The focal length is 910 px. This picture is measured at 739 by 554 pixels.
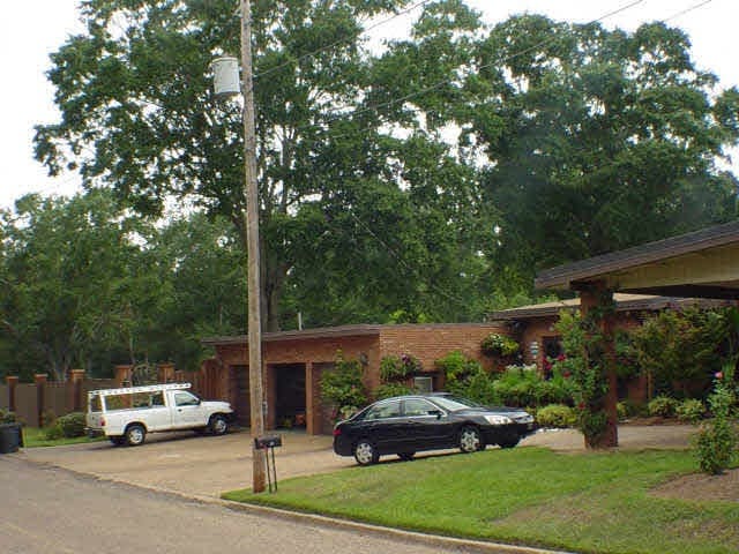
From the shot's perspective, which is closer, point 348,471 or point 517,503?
point 517,503

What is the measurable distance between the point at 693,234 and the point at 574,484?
13.7 feet

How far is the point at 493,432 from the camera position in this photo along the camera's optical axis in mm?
18641

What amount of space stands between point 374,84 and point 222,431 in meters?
14.1

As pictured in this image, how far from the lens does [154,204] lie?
3616cm

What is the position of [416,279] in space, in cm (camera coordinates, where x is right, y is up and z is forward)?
(184, -11, 3584)

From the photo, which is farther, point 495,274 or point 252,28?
point 495,274

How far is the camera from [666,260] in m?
14.8

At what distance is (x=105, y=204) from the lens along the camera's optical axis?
4759 cm

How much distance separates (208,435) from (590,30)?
2379 cm

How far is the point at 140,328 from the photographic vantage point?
57719 mm

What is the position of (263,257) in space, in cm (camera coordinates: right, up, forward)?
(-427, 77, 3688)

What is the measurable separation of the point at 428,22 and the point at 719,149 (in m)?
12.9

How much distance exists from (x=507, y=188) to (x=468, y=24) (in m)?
7.15

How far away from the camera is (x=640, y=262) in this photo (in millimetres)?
14844

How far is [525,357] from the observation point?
1144 inches

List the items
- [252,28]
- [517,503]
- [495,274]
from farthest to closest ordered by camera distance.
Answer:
[495,274]
[252,28]
[517,503]

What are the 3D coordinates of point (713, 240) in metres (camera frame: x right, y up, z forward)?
(5.04, 0.53, 13.40)

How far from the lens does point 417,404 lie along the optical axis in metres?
19.5

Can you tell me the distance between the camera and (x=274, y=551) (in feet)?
37.9

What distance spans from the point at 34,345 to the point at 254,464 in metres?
37.1

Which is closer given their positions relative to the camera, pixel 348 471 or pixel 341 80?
pixel 348 471

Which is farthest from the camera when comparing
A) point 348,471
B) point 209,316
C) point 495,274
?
point 209,316
